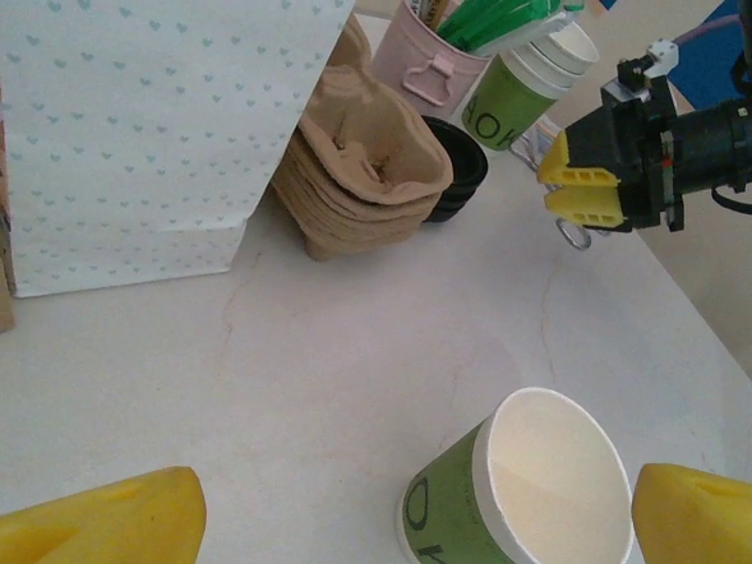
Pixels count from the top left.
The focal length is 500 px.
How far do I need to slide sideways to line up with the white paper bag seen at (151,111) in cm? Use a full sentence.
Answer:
The arm's lateral step to align the jaws with the white paper bag is 10.4 centimeters left.
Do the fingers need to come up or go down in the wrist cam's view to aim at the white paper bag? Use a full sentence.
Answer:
In this camera frame, the fingers aim at the white paper bag once they move up.
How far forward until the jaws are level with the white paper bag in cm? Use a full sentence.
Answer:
Looking down the gripper's axis, the fingertips are behind the white paper bag by 14.0 centimeters.
